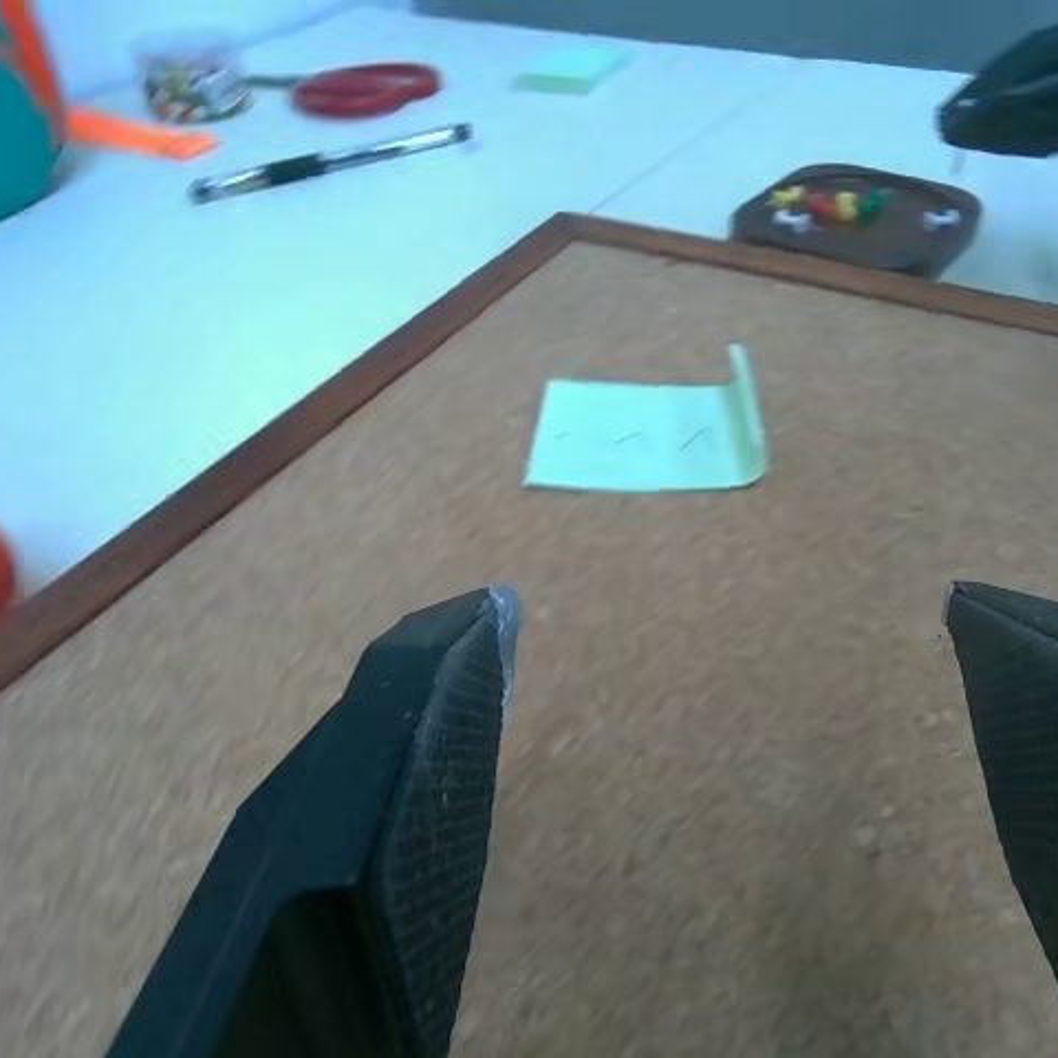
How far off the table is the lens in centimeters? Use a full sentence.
The lens's height over the table is 15.7 cm.
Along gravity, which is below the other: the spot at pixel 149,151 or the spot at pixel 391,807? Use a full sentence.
Of the spot at pixel 149,151 and the spot at pixel 391,807, the spot at pixel 149,151 is lower.
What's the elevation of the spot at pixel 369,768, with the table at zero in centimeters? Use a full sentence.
The spot at pixel 369,768 is 9.9 cm above the table.
